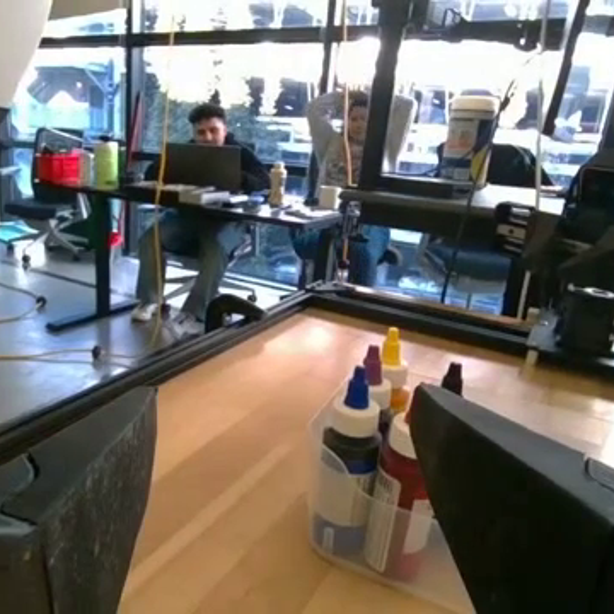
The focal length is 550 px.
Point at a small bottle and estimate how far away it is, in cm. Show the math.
Pixel: (350, 435)
Endpoints: (333, 555), (362, 366)
Span in the image = sqrt((362 - 333)^2 + (555 - 366)^2) = 191 px
Physical span ≈ 11.9 cm
Distance from the camera = focal length * physical span / span in the image = 550 * 11.9 / 191 = 34.3 cm
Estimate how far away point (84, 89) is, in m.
4.248
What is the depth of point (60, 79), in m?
4.358
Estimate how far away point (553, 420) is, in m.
0.538
